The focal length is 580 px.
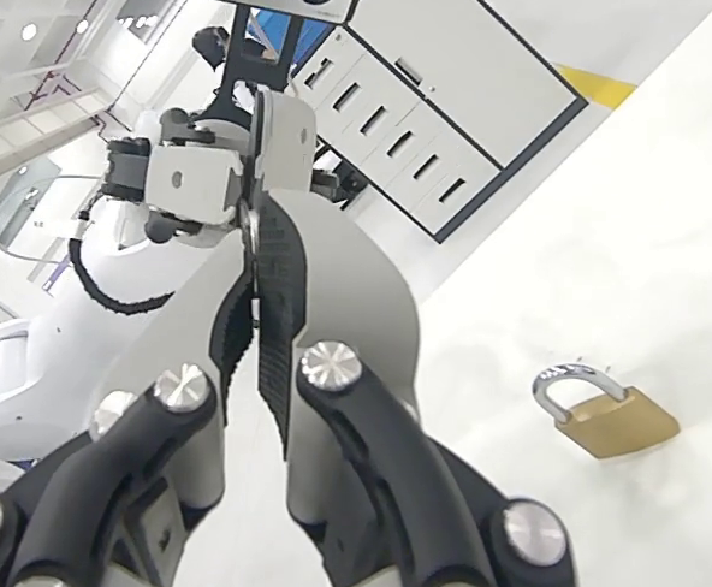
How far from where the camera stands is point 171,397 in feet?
0.275

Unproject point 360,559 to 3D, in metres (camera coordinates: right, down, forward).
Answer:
(0.001, 0.037, 0.086)

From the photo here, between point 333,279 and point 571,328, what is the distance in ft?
1.028

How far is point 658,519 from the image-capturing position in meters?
0.278

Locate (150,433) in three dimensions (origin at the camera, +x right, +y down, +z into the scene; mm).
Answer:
(-28, 20, 80)

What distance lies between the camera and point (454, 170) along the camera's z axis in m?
2.263

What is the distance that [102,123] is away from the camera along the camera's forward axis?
5.208 metres

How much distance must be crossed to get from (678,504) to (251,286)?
23.8 cm

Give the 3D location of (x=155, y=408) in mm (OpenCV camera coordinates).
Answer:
(-29, 17, 83)

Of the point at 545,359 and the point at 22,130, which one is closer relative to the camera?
the point at 545,359

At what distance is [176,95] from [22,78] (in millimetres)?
1639

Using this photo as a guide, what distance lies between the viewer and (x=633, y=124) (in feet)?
1.536

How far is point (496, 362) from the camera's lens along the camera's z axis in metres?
0.430

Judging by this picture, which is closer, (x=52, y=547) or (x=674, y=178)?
(x=52, y=547)

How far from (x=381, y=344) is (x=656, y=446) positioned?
0.242 meters

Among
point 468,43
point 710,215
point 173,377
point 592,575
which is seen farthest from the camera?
point 468,43

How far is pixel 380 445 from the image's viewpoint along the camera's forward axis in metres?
0.082

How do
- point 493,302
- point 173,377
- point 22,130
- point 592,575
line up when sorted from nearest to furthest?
point 173,377 < point 592,575 < point 493,302 < point 22,130

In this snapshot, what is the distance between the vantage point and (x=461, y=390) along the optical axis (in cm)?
44.5

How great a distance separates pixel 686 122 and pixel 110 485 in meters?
0.448

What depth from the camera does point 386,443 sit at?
8.3cm

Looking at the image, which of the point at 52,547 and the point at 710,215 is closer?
the point at 52,547

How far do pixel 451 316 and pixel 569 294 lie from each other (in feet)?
0.395
